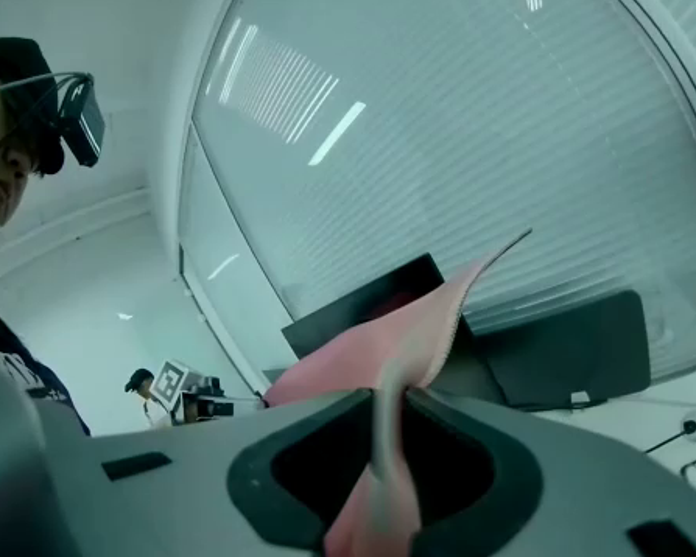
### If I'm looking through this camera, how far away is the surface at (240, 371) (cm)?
250.7

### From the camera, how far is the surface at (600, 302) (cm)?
24.8

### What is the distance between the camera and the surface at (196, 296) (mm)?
2552

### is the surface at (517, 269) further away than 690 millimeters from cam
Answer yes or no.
no

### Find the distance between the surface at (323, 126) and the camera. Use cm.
52.5

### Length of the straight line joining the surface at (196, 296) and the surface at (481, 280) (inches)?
115.5

